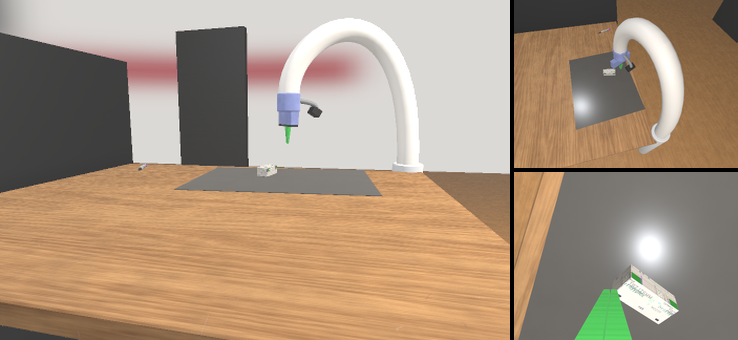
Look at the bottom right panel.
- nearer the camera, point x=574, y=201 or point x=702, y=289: point x=574, y=201
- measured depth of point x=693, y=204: 169 mm
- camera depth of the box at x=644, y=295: 195 mm
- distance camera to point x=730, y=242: 188 mm
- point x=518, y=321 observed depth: 265 mm
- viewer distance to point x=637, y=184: 160 mm
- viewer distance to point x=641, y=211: 173 mm
